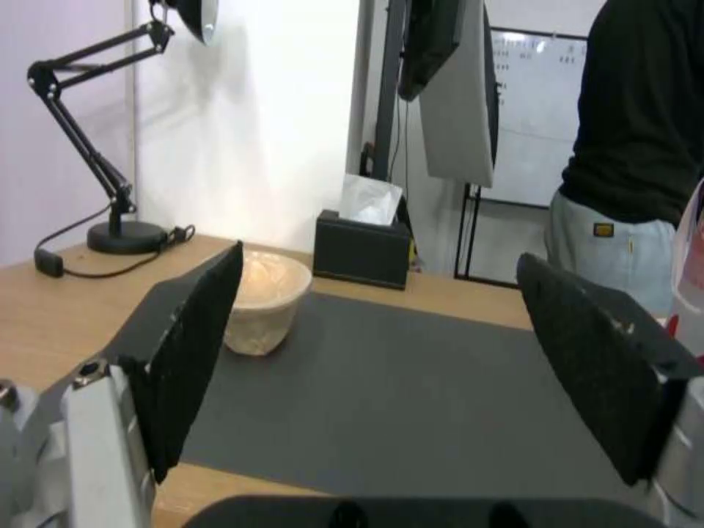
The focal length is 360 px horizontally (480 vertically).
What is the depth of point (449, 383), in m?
0.462
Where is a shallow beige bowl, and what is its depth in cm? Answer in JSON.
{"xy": [265, 309], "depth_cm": 40.1}
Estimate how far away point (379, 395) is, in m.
0.425
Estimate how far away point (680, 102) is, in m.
0.981
